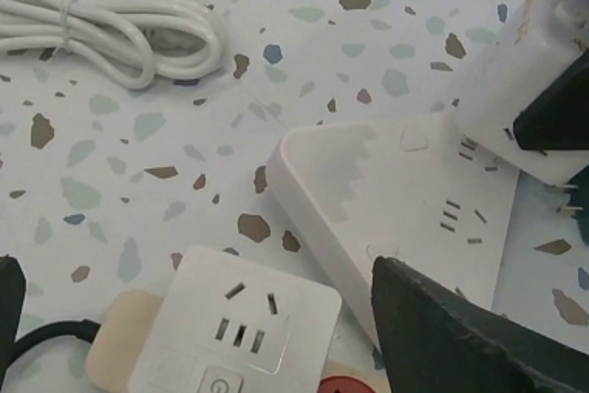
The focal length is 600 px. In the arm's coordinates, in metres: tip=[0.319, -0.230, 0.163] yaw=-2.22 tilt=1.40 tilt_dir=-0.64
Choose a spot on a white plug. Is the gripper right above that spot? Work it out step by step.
White plug: pixel (226, 375)
Going straight down, the gripper lands at: (212, 341)
Error right in the image ≈ 0.004 m
Error up in the image ≈ -0.012 m
Image right, in the arm's axes = (cos(yaw), sin(yaw)) = (cos(-2.22), sin(-2.22)) = (-0.605, -0.797)
Image up, in the arm's axes = (-sin(yaw), cos(yaw)) = (0.797, -0.605)
Move = error right × image right + error up × image up = 0.004 × (-0.605, -0.797) + (-0.012) × (0.797, -0.605) = (-0.012, 0.004) m
New position = tip + move = (0.319, -0.230) + (-0.012, 0.004) = (0.307, -0.226) m
Distance to move = √((-0.012)² + 0.004²) = 0.013 m
Lined up (within 0.02 m)? 0.013 < 0.02, so yes
